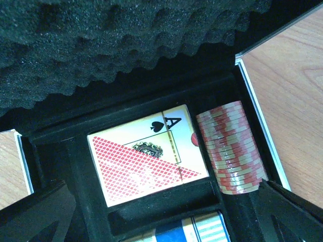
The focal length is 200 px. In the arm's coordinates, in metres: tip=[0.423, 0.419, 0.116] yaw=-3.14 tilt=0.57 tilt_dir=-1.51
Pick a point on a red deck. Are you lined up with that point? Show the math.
Red deck: at (146, 156)
Spot straight below the gripper: (167, 171)
Gap right in the image ~ -0.017 m
Gap up in the image ~ 0.012 m
Image right, in the arm's axes = (cos(yaw), sin(yaw)) = (cos(-3.14), sin(-3.14)) = (-1.000, -0.002)
Image up, in the arm's axes = (-sin(yaw), cos(yaw)) = (0.002, -1.000)
Move = gap right * image right + gap up * image up = -0.017 * (-1.000, -0.002) + 0.012 * (0.002, -1.000) = (0.017, -0.012) m
Target = tip + move = (0.423, 0.419) + (0.017, -0.012) = (0.440, 0.407) m
Length of the move = sqrt(0.017**2 + (-0.012)**2) = 0.021 m
Lined up (within 0.02 m)? 0.021 >= 0.02, so no
